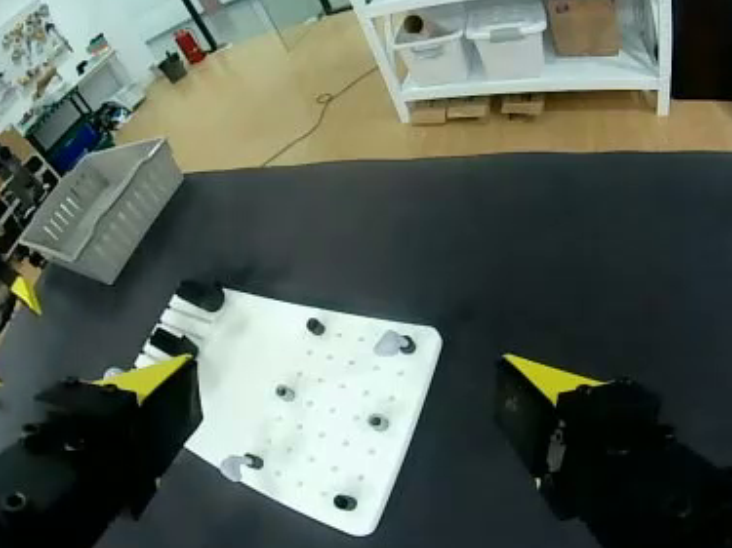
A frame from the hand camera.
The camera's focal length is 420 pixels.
> Camera distance of the spot at pixel <137, 539> (cm)? Roughly is fine.
27 cm.
> What depth would a depth sensor at the camera report for the spot at pixel <338, 348> (cm)? Roughly is fine.
32 cm.
> What's the distance to the spot at pixel <617, 338> from the camera position (cm)? Roughly is fine.
24 cm.
> how far apart the spot at pixel <625, 30> and the spot at pixel <467, 307>
Measure in cm. Roughly is fine.
171 cm.
> Which is more close to camera, the spot at pixel <467, 307> or the spot at pixel <625, 30>?
The spot at pixel <467, 307>.
